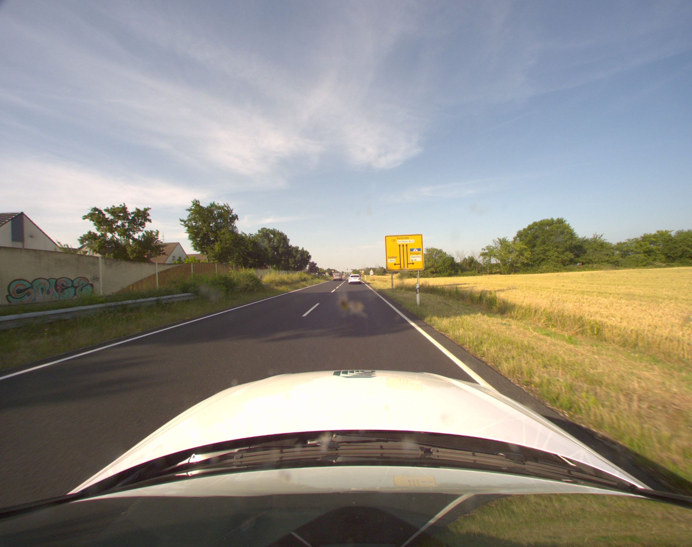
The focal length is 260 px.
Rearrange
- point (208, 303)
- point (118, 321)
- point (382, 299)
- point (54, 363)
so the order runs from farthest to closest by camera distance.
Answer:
point (382, 299) > point (208, 303) > point (118, 321) > point (54, 363)

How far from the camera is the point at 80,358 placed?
494cm

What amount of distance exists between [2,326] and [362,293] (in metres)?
16.1

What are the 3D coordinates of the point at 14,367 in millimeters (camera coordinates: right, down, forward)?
(-5992, 1681, 4610)

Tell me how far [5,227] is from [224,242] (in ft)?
81.6

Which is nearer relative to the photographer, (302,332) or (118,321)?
(302,332)

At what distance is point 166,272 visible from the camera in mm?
28448

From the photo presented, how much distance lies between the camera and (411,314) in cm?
955

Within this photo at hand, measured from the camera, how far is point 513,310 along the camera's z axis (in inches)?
441

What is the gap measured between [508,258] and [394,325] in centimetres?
7318

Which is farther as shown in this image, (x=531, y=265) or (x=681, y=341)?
(x=531, y=265)

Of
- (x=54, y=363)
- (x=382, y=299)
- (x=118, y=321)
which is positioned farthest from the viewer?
(x=382, y=299)

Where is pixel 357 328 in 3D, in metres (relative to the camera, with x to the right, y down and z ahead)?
(0.17, 1.55, 7.15)

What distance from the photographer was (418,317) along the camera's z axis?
8.94m

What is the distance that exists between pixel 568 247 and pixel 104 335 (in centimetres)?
9288

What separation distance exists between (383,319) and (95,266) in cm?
2462

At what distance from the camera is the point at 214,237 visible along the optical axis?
4852 cm

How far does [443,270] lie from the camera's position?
63.5m

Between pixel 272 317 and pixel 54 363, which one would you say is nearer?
pixel 54 363

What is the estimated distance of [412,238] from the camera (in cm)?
2384

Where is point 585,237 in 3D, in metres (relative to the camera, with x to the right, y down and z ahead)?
(68.03, -9.88, 75.20)

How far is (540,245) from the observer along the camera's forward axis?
74.1m

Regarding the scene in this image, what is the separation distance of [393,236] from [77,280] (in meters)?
24.9
